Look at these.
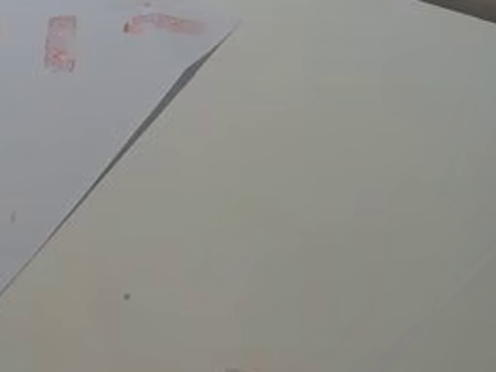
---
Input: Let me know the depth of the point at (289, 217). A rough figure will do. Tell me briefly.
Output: Depth: 28 centimeters.
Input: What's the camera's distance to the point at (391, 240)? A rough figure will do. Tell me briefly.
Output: About 27 centimeters from the camera.
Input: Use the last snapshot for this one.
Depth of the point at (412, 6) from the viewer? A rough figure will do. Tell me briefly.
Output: That's 37 centimeters.
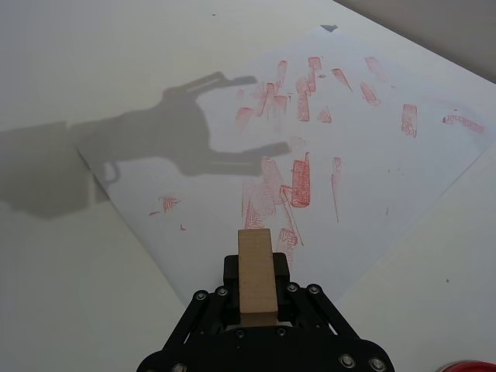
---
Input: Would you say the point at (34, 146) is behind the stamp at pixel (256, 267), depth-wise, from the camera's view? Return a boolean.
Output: True
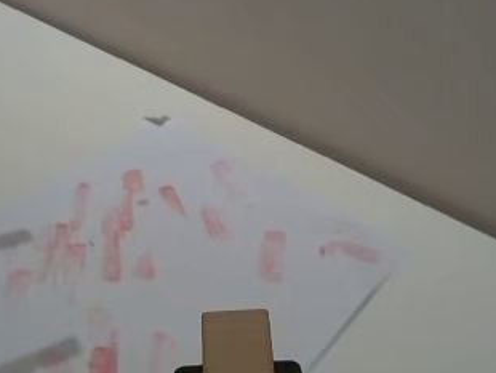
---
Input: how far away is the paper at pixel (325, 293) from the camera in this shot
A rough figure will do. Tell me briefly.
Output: Approximately 35 centimeters.
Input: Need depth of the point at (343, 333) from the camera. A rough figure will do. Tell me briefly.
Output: Close to 34 centimeters.
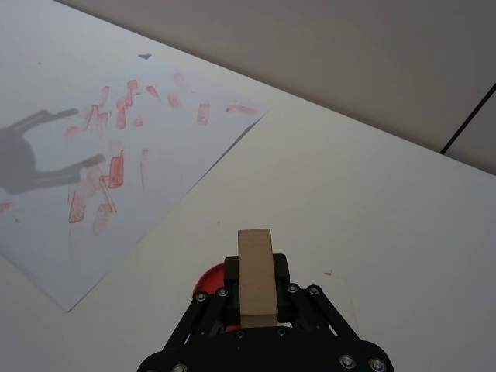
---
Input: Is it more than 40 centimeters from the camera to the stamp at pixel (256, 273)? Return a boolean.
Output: False
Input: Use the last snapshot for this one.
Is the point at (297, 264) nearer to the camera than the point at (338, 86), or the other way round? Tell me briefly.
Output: The point at (297, 264), it seems.
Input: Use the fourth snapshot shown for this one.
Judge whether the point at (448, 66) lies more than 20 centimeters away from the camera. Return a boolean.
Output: True
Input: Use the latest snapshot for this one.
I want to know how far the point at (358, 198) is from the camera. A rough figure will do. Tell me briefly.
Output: Roughly 31 centimeters.
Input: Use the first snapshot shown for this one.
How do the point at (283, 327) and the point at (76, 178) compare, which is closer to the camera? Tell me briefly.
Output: The point at (283, 327).
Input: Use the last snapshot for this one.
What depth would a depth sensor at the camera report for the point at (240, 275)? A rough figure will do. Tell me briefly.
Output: The point at (240, 275) sits about 15 centimeters away.
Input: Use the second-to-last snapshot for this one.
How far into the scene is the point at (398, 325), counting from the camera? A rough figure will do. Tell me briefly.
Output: Estimated at 34 centimeters.
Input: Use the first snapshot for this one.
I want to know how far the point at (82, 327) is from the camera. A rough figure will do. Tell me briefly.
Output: It's about 23 centimeters away.
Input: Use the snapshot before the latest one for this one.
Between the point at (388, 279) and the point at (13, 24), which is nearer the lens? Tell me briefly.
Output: The point at (388, 279) is nearer.
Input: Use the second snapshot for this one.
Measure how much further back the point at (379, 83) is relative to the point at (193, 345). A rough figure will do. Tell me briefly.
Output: 19 centimeters more distance.
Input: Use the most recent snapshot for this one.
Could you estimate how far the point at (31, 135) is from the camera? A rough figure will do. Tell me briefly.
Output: Estimated at 32 centimeters.
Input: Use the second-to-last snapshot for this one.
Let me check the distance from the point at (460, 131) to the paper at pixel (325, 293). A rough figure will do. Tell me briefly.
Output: Just about 13 centimeters.
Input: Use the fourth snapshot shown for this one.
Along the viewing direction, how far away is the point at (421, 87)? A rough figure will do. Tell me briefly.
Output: 34 centimeters.
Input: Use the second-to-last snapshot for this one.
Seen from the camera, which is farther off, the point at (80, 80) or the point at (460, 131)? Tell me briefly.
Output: That's the point at (80, 80).
